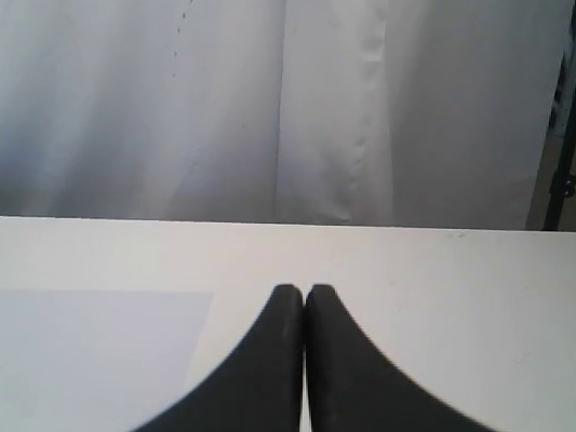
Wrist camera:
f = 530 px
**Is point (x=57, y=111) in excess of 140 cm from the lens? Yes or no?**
No.

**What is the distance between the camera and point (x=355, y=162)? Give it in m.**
It's roughly 0.801 m from the lens.

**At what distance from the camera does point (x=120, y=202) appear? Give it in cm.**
Around 88.4 cm.

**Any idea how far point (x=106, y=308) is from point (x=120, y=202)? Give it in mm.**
Straight line: 365 mm.

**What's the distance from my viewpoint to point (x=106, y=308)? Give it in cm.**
It's about 55.0 cm away.

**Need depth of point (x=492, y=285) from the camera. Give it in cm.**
57.6 cm.

